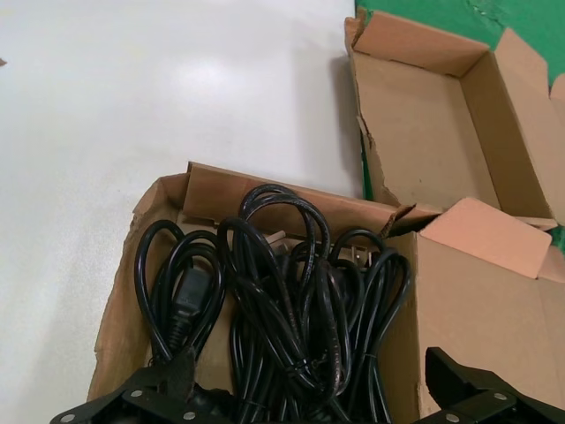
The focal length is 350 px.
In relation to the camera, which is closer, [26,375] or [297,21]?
[26,375]

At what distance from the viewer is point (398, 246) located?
312 millimetres

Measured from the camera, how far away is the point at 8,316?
0.775 ft

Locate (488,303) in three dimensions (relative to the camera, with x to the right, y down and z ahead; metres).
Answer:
(0.195, 0.085, 0.328)

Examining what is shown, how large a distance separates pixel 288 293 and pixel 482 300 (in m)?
0.21

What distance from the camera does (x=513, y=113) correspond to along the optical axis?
403mm

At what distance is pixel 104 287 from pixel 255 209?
130 mm

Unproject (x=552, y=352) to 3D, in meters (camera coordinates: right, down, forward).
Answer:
(0.264, 0.136, 0.337)

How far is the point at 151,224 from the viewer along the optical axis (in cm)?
24.2

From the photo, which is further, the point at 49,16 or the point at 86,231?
the point at 49,16

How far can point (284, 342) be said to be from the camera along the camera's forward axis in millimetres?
219

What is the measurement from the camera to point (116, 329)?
8.03 inches

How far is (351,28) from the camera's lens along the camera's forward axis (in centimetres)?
39.3

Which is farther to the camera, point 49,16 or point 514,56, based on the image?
point 514,56

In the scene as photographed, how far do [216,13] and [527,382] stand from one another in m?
0.50

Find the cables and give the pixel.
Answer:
(282, 292)

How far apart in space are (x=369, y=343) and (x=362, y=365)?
0.053 ft

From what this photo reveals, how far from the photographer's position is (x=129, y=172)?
300mm
